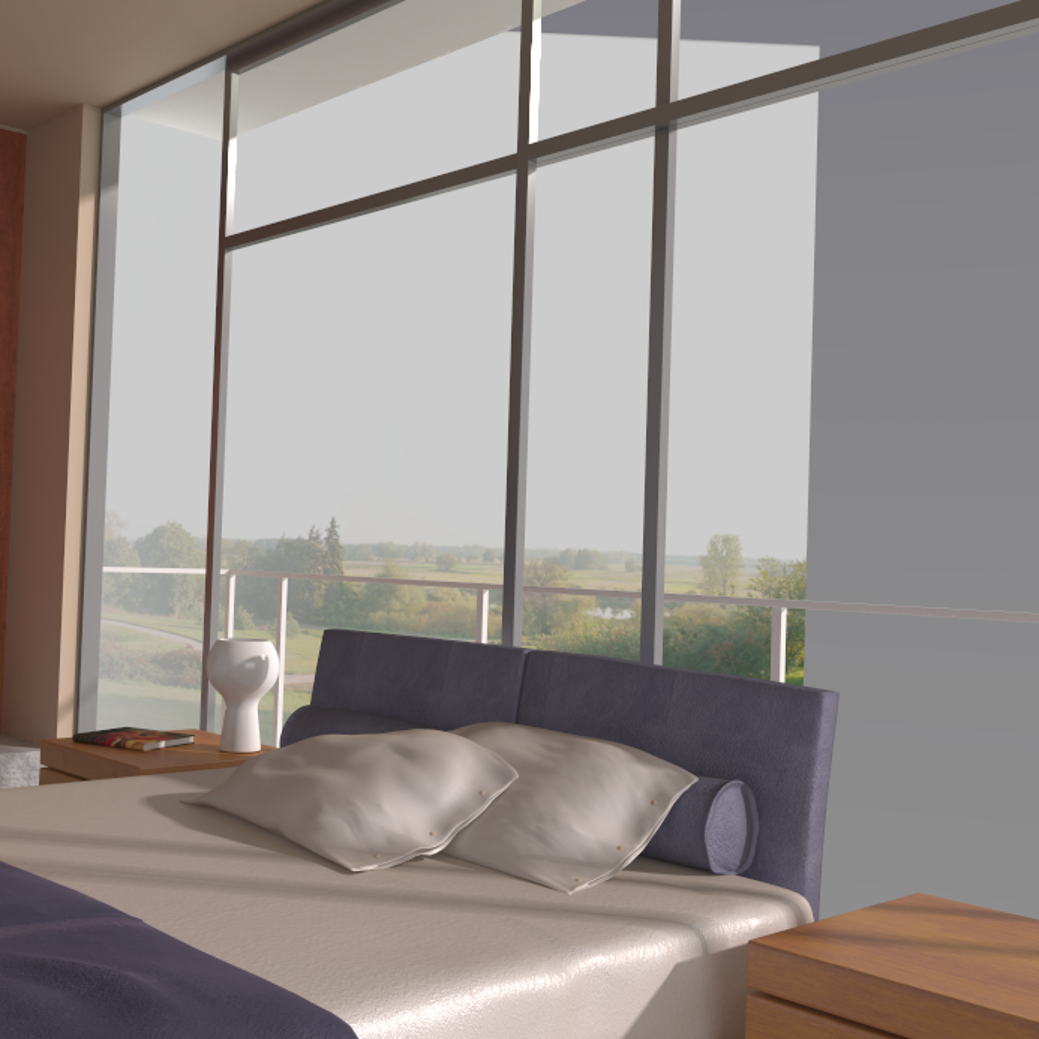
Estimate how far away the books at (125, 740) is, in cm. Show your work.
Opposite edges: (77, 733), (190, 744)
True span ~ 35.9 cm
Span in the image = sqrt((190 - 77)**2 + (744 - 733)**2) = 114 px
Focal length ~ 1330 px
Distance = focal length * true span / span in the image = 1330 * 35.9 / 114 = 418.8 cm
